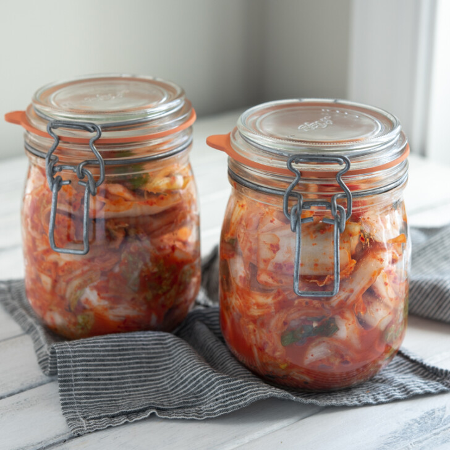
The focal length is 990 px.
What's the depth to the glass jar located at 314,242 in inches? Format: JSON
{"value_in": 21}
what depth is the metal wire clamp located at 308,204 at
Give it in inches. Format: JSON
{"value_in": 21}
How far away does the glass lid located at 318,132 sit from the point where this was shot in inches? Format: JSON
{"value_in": 22}
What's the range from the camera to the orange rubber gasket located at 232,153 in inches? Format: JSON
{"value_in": 22}
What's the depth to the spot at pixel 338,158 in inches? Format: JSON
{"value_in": 20}
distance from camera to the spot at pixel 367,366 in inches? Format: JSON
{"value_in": 22}
